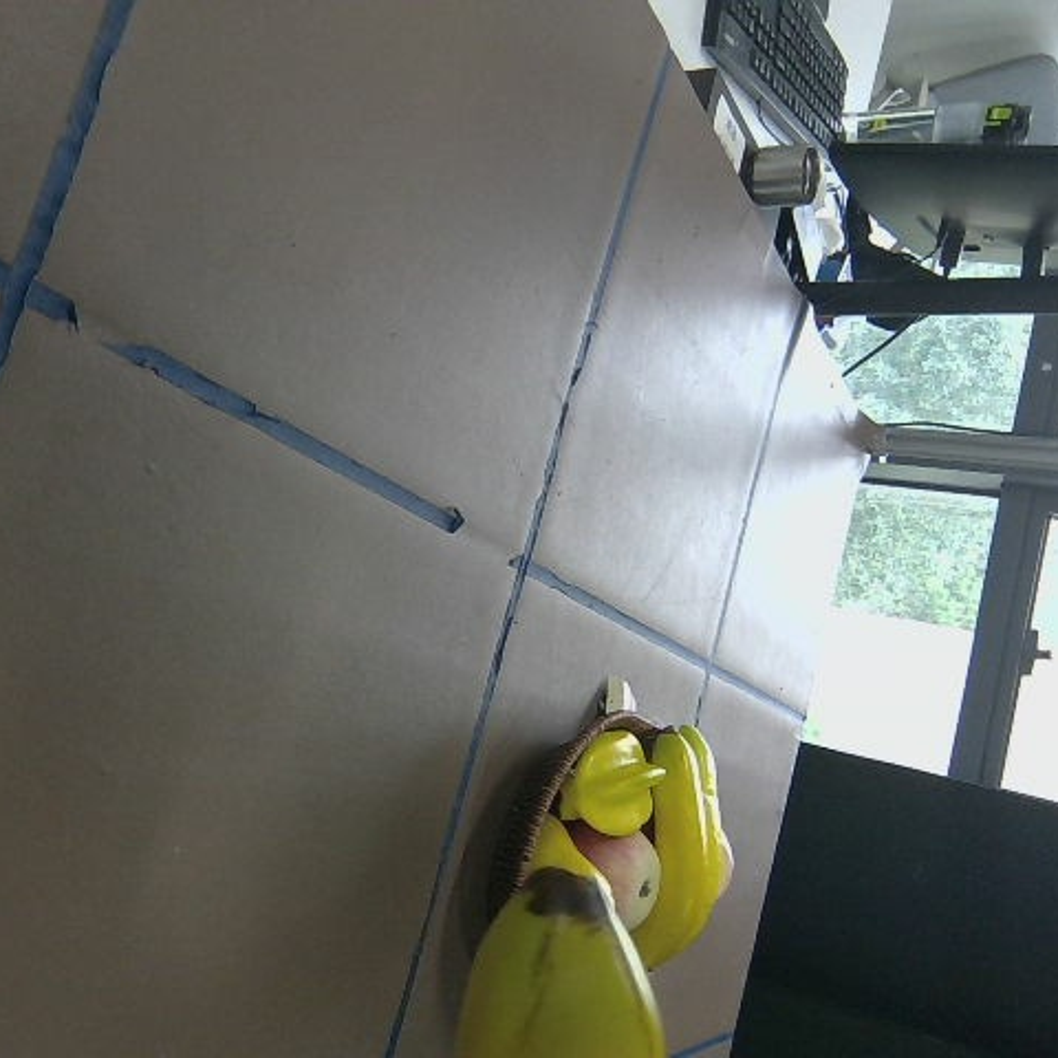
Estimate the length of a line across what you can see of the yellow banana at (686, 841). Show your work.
True size ≈ 14.6 cm
Endpoints: (674, 955), (696, 754)
Size in the image = √((696 - 674)² + (955 - 754)²) = 202 px
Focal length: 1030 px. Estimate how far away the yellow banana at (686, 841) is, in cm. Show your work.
Depth = focal length · true size / size in the image = 1030 · 14.6 / 202 = 74.4 cm
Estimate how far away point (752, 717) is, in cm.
113.8
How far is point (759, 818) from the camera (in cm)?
121.9
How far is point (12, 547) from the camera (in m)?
0.373
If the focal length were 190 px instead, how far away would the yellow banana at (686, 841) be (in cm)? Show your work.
Depth = focal length · true size / size in the image = 190 · 14.6 / 202 = 13.7 cm
